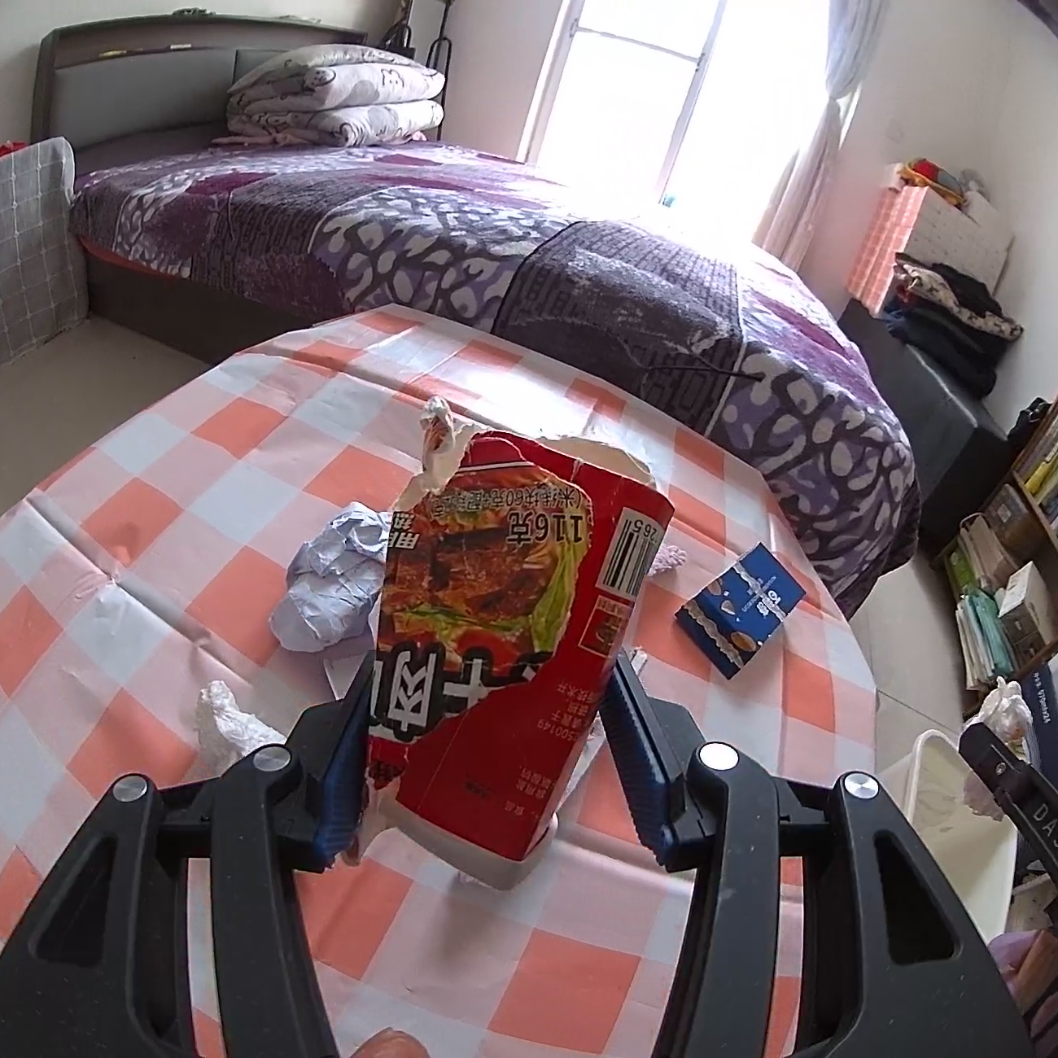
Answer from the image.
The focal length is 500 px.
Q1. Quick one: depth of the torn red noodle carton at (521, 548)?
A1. 8.6 centimetres.

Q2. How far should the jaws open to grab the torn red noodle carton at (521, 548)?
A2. 4.4 centimetres.

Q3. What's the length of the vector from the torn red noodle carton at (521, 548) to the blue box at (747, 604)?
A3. 27.0 centimetres.

